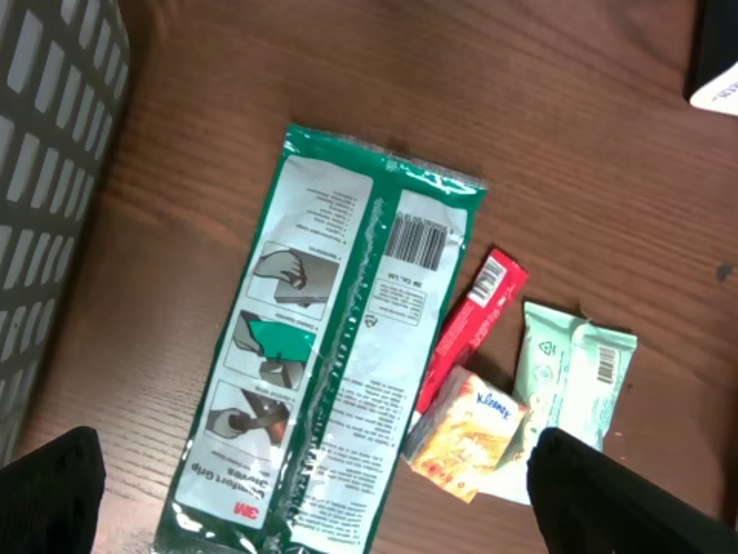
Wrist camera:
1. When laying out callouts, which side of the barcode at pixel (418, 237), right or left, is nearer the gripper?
left
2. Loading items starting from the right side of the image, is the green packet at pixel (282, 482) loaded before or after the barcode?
after
